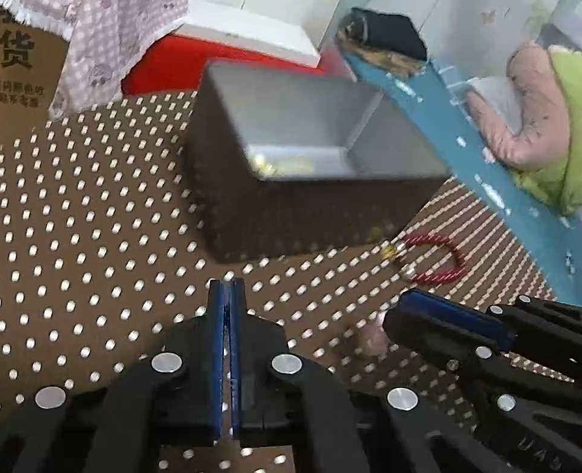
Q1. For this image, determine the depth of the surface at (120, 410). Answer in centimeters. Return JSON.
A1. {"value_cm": 6.1}

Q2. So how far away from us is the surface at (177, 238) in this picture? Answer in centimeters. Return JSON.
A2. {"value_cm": 19.8}

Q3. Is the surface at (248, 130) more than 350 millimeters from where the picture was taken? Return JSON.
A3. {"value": false}

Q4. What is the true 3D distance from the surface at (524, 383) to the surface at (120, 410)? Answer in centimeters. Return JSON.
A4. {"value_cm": 13.1}

